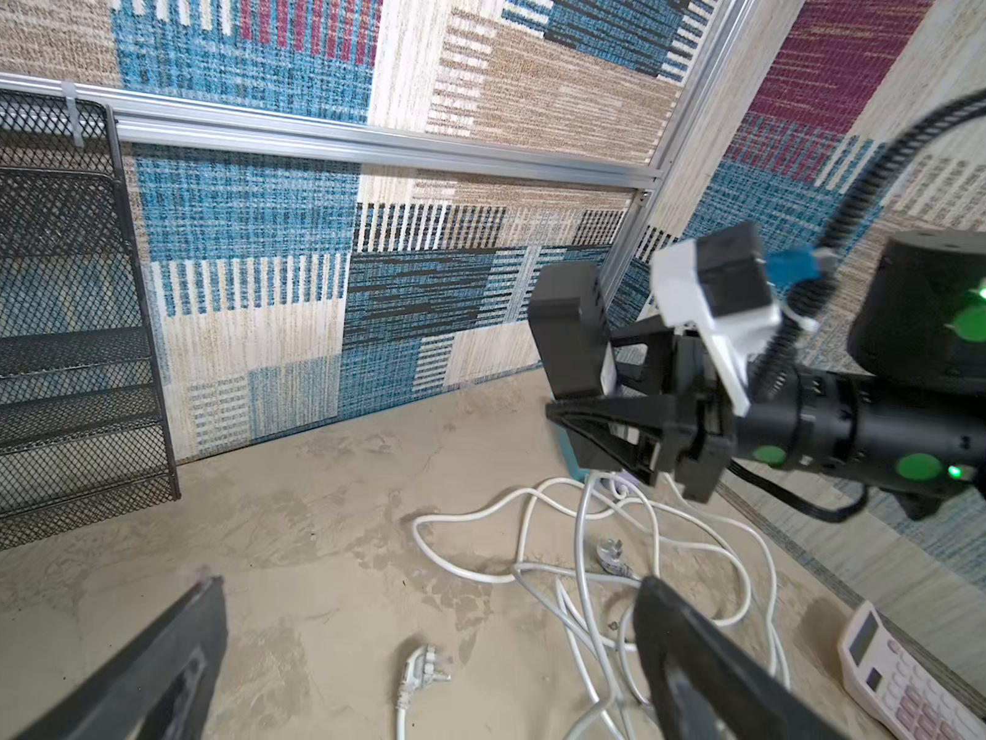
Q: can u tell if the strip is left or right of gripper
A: Right.
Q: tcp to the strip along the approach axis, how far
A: ~16.2 centimeters.
